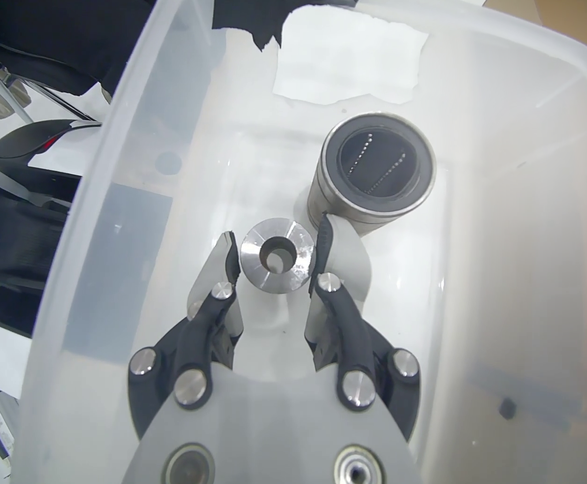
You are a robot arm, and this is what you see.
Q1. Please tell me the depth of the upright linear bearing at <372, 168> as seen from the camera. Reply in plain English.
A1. Roughly 12.7 cm.

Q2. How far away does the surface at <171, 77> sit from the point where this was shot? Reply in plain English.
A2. Its depth is about 8.9 cm.

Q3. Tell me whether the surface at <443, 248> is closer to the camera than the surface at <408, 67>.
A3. No

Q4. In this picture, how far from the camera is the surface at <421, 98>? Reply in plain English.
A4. I'd say 12.0 cm.

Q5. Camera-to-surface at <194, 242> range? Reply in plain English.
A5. The depth is 16.0 cm.

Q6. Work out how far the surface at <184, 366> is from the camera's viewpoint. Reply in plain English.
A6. 6.2 cm from the camera.

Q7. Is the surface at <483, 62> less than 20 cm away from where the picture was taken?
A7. Yes

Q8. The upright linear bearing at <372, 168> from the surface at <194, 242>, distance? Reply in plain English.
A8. The distance is about 12.9 cm.

